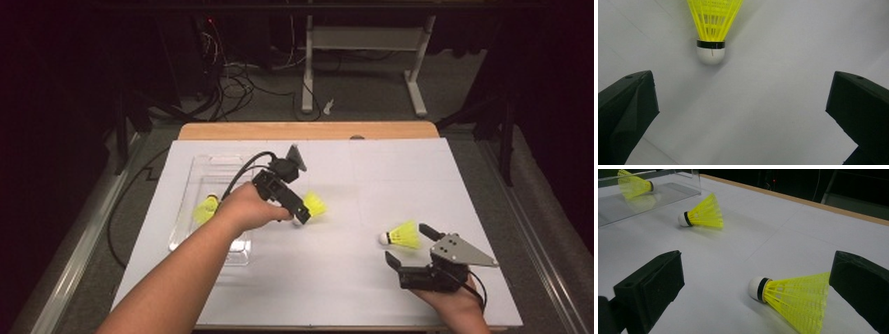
From the camera's point of view, is the shuttlecock at (x=714, y=20) more than 30 centimetres away? Answer: Nope.
From this vantage point, how far off is point (x=613, y=70)? A rough figure will do. Say it as you would aloud. Answer: Sixteen centimetres.
Please report how much more distance separates the camera from point (x=831, y=48) than from point (x=618, y=111). A rough figure will do. Say it as you would aloud. Answer: Sixteen centimetres.
Can you estimate how far the shuttlecock at (x=714, y=20) is from point (x=854, y=85)? A rough figure will do. Say it as you would aloud. Answer: Twelve centimetres.
Distance of point (x=844, y=64) relative to point (x=618, y=111)? A rough figure will do. Say it as you would aloud. Answer: Twenty-four centimetres.
